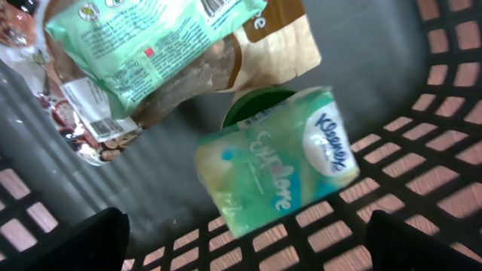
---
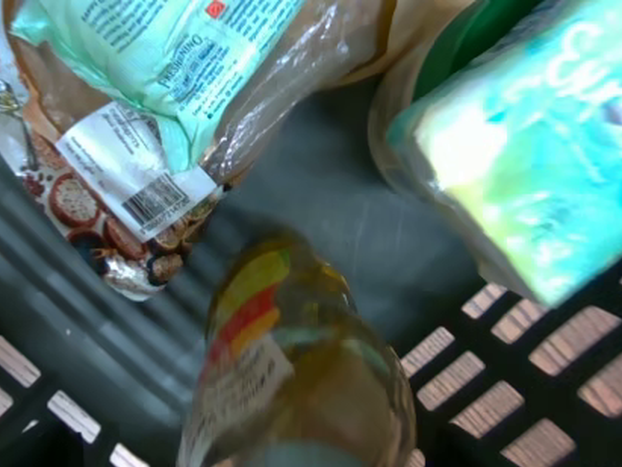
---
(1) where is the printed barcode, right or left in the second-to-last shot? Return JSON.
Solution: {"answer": "left"}
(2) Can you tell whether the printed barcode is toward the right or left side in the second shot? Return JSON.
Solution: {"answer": "left"}
